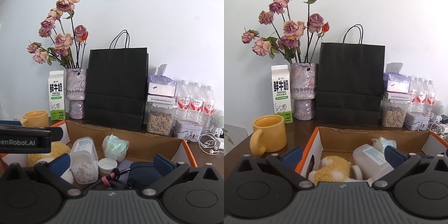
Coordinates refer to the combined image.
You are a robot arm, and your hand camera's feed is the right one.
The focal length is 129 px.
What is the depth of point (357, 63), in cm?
45.9
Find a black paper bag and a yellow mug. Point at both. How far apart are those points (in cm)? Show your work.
Black paper bag: at (350, 83), depth: about 48.0 cm
Yellow mug: at (268, 133), depth: about 28.1 cm
Gap across the image: about 27.2 cm
Depth gap = 48.0 - 28.1 = 19.9 cm
Total distance = sqrt(gap across the image^2 + depth gap^2) = sqrt(27.2^2 + 19.9^2) = 33.7 cm
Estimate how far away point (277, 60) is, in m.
0.56
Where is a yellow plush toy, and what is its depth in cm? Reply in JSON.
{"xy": [334, 169], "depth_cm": 18.8}
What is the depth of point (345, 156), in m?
0.32
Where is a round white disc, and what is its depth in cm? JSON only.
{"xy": [356, 172], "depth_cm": 20.5}
